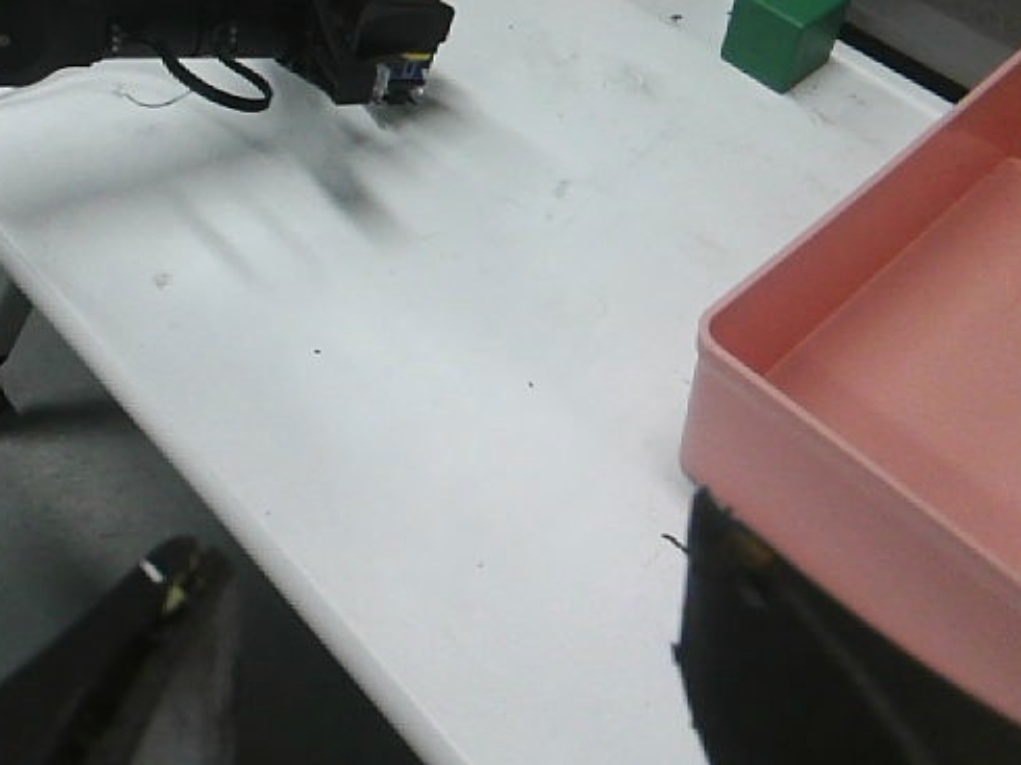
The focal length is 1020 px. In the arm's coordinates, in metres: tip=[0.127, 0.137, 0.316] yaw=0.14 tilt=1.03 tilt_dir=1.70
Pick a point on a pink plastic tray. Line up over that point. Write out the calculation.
Pink plastic tray: at (901, 399)
Where the gripper would land: below the image
Gap right in the image ≈ 0.218 m
Gap up in the image ≈ 0.227 m
Image right, in the arm's axes = (cos(yaw), sin(yaw)) = (cos(0.14), sin(0.14)) = (0.990, 0.140)
Image up, in the arm's axes = (-sin(yaw), cos(yaw)) = (-0.140, 0.990)
Move = gap right * image right + gap up * image up = 0.218 * (0.990, 0.140) + 0.227 * (-0.140, 0.990) = (0.184, 0.255) m
Target = tip + move = (0.127, 0.137) + (0.184, 0.255) = (0.311, 0.392) m
Distance to move = sqrt(0.184^2 + 0.255^2) = 0.314 m
Lined up before the move (within 0.02 m)? 0.314 >= 0.02, so no
